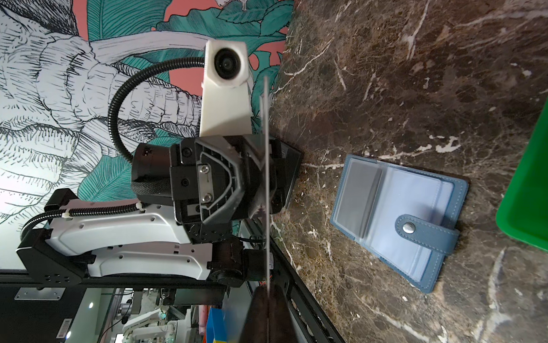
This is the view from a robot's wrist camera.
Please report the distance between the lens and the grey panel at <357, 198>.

29.9 centimeters.

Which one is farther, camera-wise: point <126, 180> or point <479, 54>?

Point <126, 180>.

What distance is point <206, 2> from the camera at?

64.2 centimeters.

